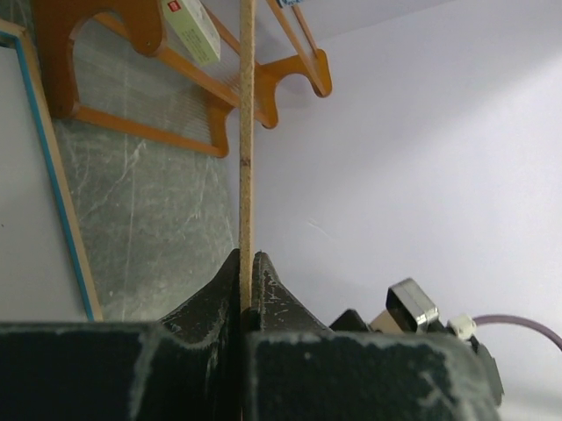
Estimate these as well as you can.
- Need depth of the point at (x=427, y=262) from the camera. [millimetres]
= 923
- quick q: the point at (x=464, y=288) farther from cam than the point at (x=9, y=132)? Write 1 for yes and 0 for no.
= 1
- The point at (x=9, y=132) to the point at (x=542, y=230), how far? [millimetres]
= 1000
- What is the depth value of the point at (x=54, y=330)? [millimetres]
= 34
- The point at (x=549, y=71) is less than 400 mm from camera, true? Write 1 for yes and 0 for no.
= 0
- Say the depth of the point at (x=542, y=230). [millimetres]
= 859
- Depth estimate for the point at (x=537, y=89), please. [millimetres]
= 850
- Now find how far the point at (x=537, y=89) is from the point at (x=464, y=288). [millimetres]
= 477
